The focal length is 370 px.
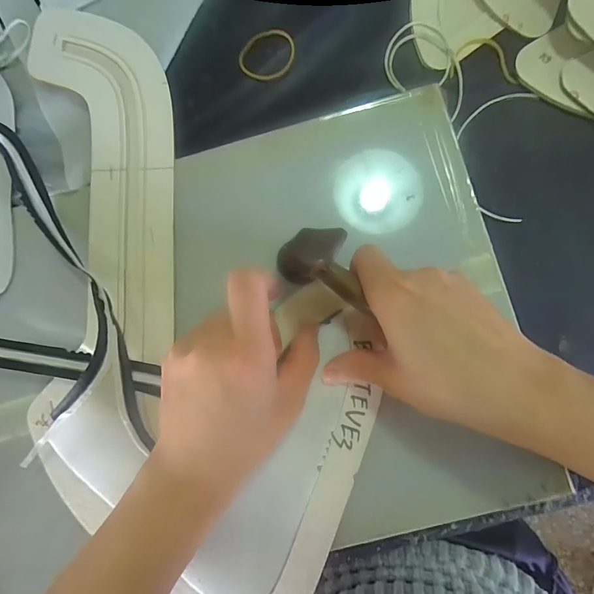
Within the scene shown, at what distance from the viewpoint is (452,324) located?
7.09 inches

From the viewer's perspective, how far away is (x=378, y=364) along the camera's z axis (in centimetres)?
21.6

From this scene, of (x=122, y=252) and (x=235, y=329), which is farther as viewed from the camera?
(x=122, y=252)

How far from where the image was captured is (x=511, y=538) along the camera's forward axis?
1.089 ft

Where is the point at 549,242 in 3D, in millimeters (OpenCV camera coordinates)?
(183, -39, 271)

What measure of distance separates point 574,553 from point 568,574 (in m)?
0.058

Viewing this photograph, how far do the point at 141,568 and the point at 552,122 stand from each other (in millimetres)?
382

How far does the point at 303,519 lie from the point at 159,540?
92 millimetres

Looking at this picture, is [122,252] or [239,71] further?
[239,71]

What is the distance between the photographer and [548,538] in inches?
35.82

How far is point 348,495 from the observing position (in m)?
0.241

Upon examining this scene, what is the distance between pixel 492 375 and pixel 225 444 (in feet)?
0.436

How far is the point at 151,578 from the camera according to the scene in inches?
7.60

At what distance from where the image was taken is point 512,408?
0.164m

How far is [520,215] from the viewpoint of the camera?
27.2 cm

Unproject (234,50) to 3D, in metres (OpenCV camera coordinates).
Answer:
(-0.050, -0.196, 0.298)

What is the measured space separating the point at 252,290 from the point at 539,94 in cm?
26.1

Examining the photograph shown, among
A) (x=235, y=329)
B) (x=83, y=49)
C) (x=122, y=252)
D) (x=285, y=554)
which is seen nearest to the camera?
(x=235, y=329)

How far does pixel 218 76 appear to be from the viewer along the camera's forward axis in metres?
0.299

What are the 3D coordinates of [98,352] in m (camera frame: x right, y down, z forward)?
(-0.127, 0.036, 0.240)

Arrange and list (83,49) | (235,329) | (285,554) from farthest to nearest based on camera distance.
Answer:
(83,49)
(285,554)
(235,329)

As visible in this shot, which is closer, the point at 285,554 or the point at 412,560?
the point at 285,554

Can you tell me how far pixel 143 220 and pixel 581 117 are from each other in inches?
12.69
